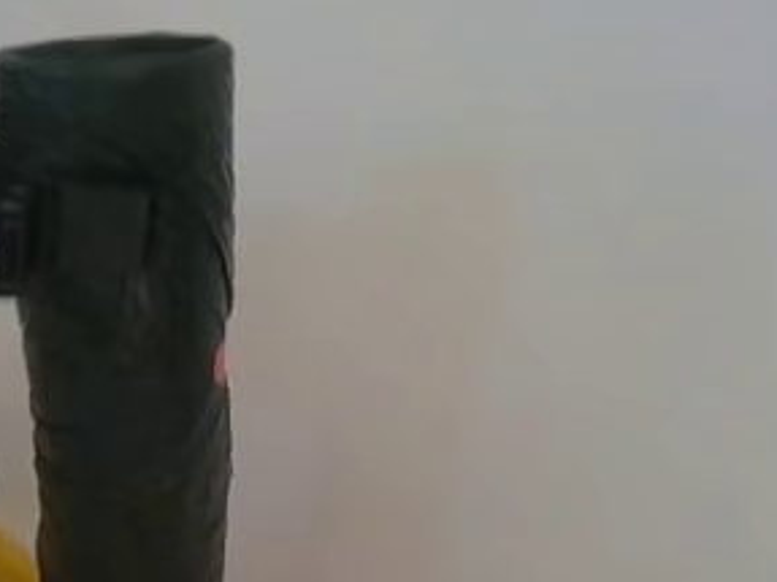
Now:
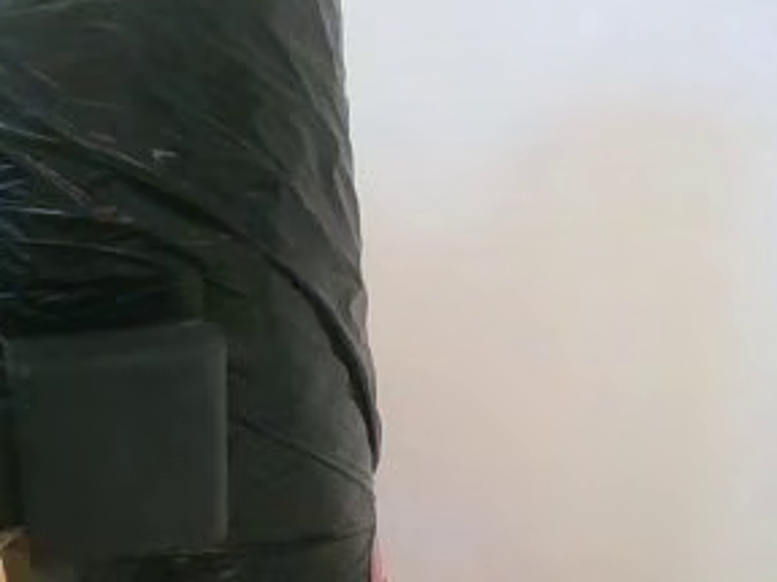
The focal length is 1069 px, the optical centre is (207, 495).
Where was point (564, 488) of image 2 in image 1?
[484, 546]
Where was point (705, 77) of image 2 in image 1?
[623, 266]
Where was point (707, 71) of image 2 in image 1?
[625, 263]
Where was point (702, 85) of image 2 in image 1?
[620, 271]
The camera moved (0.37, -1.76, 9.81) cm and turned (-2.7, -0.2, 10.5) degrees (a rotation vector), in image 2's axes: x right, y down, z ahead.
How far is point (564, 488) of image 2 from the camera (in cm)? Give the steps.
In image 1: (484, 546)
Lens distortion: small
Corrected for the turn = (484, 546) rotated by (2.7, 0.2, -10.5) degrees = (488, 444)
Parallax in x = 488 - 564 = -76 px
Pixels from centre = 488 - 207 = 281 px
Depth = (focal length * move right - pixels from centre * move ahead) / parallax = (1069 * 0.37 - 281 * 9.81) / (-76) = (395.53 - 2756.61) / (-76) = -2361.08 / (-76) = 31.1 cm
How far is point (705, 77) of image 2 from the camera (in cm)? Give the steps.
In image 1: (623, 266)
Lens distortion: small
Corrected for the turn = (623, 266) rotated by (2.7, 0.2, -10.5) degrees = (579, 139)
Parallax in x = 579 - 705 = -126 px
Pixels from centre = 579 - 207 = 372 px
Depth = (focal length * move right - pixels from centre * move ahead) / parallax = (1069 * 0.37 - 372 * 9.81) / (-126) = (395.53 - 3649.32) / (-126) = -3253.79 / (-126) = 25.8 cm
